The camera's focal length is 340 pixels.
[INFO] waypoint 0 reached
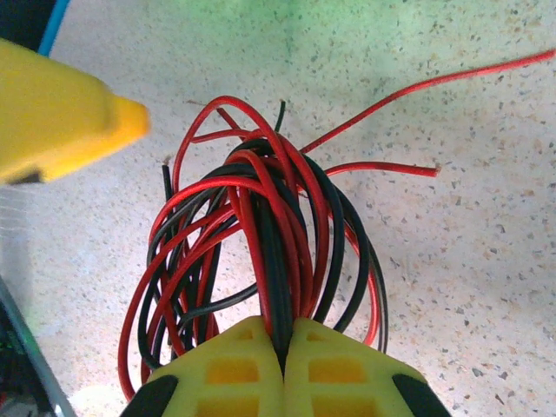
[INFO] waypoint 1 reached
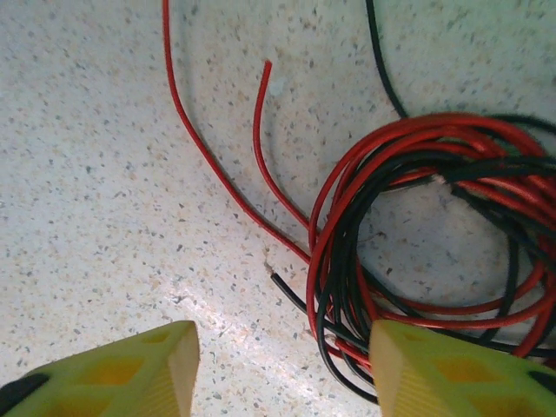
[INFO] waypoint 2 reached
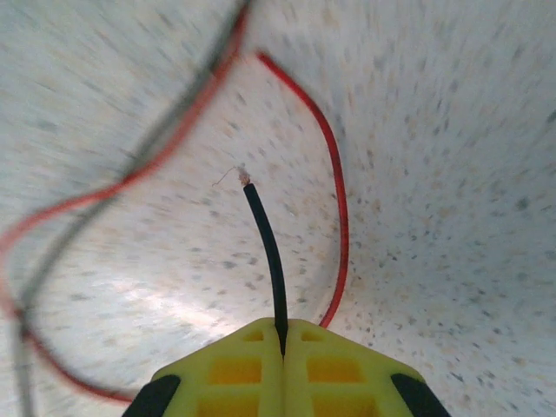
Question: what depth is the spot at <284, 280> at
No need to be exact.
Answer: 133 mm

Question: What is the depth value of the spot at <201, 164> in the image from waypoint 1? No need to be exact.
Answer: 174 mm

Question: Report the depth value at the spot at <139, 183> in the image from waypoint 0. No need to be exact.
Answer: 311 mm

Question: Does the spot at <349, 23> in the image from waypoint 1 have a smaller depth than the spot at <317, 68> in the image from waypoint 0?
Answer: yep

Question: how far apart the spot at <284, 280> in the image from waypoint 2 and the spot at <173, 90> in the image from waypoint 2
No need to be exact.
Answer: 87 mm

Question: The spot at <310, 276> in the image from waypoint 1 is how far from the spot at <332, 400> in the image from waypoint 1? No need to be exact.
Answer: 62 mm

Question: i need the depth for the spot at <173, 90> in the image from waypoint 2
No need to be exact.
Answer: 133 mm

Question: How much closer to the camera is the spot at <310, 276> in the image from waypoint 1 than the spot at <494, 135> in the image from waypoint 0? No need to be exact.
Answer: 22 mm

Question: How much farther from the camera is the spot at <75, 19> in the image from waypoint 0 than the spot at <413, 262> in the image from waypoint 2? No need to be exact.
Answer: 332 mm

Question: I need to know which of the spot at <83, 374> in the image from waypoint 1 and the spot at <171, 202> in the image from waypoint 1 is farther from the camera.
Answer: the spot at <171, 202> in the image from waypoint 1

